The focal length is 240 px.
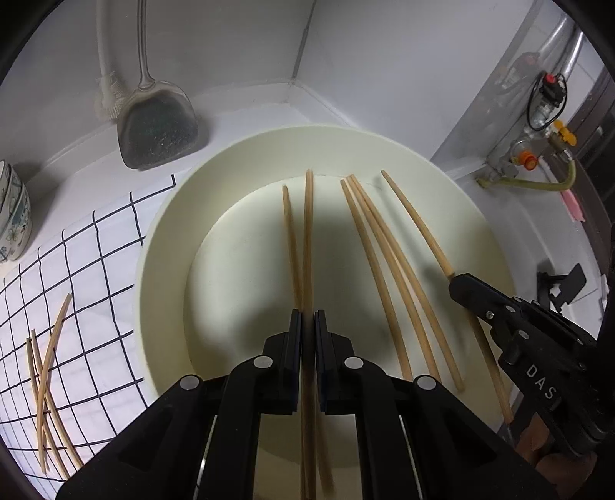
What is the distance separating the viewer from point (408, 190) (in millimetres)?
230

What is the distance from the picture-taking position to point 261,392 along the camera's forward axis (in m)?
0.065

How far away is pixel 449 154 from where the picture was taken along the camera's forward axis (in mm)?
223

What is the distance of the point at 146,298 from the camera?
0.322 feet

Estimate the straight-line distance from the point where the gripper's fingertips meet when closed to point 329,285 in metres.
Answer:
0.057

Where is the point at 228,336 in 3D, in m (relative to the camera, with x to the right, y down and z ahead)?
(-0.054, 0.054, 0.149)

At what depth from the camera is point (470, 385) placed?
15.0 centimetres

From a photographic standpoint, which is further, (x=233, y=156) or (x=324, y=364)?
(x=233, y=156)

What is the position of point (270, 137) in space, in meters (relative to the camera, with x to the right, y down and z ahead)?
(-0.029, -0.095, 0.169)

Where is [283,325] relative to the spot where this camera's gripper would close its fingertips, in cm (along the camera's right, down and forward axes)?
(-1.7, 1.4, 3.2)

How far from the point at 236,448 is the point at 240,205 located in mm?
183

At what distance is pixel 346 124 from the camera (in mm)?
273

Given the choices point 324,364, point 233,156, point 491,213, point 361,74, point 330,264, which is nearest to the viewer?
point 324,364

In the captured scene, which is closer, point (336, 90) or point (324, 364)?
point (324, 364)

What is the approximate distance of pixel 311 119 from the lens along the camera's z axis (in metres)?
0.316

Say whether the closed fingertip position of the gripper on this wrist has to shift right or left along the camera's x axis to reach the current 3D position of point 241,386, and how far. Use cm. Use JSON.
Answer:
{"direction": "left", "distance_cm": 2.0}

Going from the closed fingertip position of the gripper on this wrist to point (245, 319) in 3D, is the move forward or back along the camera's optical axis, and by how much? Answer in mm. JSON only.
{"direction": "forward", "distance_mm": 26}

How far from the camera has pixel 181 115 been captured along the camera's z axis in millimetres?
194

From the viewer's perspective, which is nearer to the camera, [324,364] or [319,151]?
[324,364]

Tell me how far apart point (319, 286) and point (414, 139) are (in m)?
0.188

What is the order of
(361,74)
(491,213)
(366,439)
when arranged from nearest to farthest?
(366,439)
(361,74)
(491,213)

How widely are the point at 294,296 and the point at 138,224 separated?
0.531 ft

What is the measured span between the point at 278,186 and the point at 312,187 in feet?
0.106

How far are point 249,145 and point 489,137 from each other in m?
0.371

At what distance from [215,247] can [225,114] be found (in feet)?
0.805

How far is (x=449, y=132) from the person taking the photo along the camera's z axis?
6.97 inches

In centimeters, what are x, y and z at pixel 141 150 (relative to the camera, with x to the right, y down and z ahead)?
(-18.2, -11.7, 19.1)
